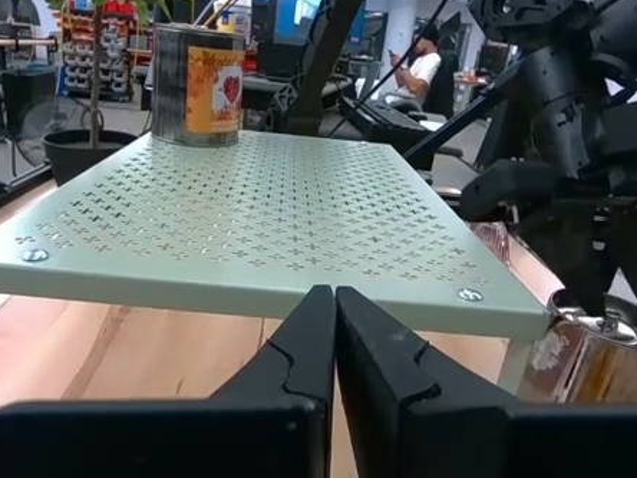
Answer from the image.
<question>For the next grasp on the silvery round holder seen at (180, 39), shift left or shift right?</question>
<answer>left</answer>
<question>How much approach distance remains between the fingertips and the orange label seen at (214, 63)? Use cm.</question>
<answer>29.4 cm</answer>
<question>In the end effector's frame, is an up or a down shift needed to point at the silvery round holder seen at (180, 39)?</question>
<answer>up</answer>
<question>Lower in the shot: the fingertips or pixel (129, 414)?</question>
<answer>pixel (129, 414)</answer>
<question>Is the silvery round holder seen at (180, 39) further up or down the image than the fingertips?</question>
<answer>up</answer>
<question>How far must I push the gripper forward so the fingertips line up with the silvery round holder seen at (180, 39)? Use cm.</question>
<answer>29.0 cm</answer>
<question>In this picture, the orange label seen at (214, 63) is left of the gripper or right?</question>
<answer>left</answer>
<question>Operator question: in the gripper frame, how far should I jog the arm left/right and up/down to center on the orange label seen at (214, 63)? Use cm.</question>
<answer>7.5 cm to the left, 4.8 cm up</answer>
